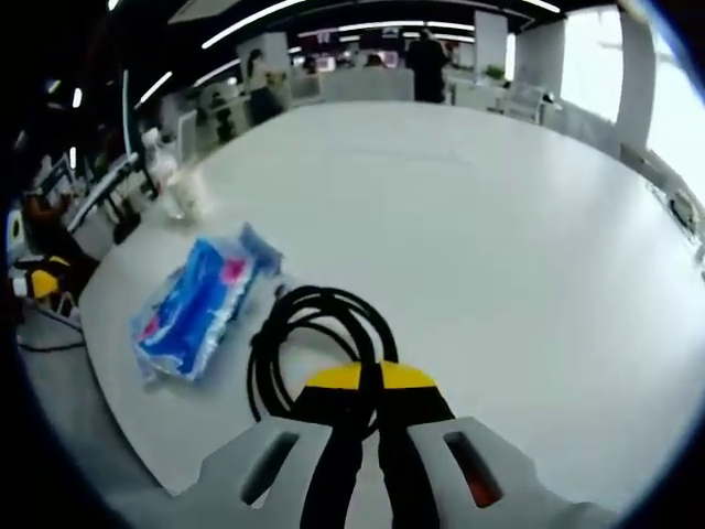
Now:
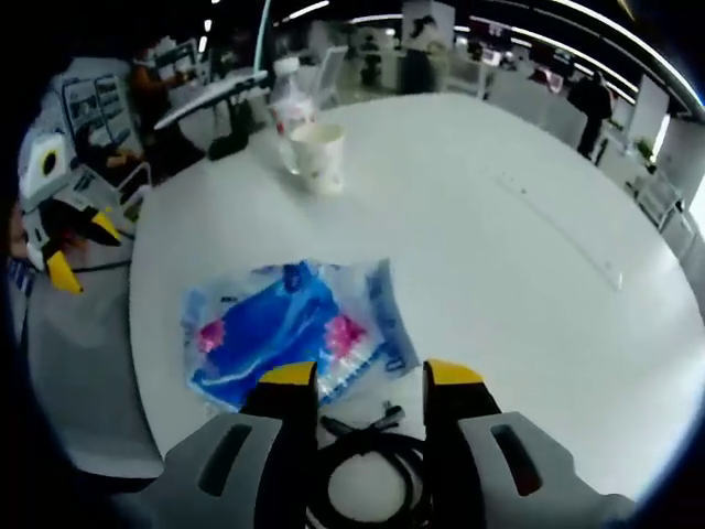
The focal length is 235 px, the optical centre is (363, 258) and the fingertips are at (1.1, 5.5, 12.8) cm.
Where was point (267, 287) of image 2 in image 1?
[178, 280]
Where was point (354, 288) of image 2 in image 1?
[231, 244]
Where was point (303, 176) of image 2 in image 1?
[185, 215]
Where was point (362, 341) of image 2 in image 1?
[244, 267]
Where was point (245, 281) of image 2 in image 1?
[164, 287]
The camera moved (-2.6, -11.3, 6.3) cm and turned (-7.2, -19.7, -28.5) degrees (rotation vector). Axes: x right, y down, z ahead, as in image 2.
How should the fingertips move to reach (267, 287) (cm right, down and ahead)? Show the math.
Same point in image 1: (178, 280)
Lens distortion: too large to triangulate
Depth by eye ≈ 19.9 cm
Right of the camera ≈ -8.7 cm
Down from the camera ≈ 2.6 cm
Offset = (right, down, depth) − fingertips = (-8.7, 2.6, 19.9) − (1.1, 5.5, 12.8) = (-9.8, -2.9, 7.1) cm
If I closed now, would that point be between the fingertips? no
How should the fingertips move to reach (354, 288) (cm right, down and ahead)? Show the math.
Same point in image 1: (231, 244)
Lens distortion: too large to triangulate
Depth by eye ≈ 19.8 cm
Right of the camera = (x − centre x) × depth ÷ focal length = (354 − 363) × 19.8 ÷ 235 = -0.8 cm
Down from the camera = (y − centre y) × depth ÷ focal length = (288 − 258) × 19.8 ÷ 235 = 2.5 cm
Offset = (right, down, depth) − fingertips = (-0.8, 2.5, 19.8) − (1.1, 5.5, 12.8) = (-1.9, -3.0, 7.0) cm
If I closed now, would that point be between the fingertips? no
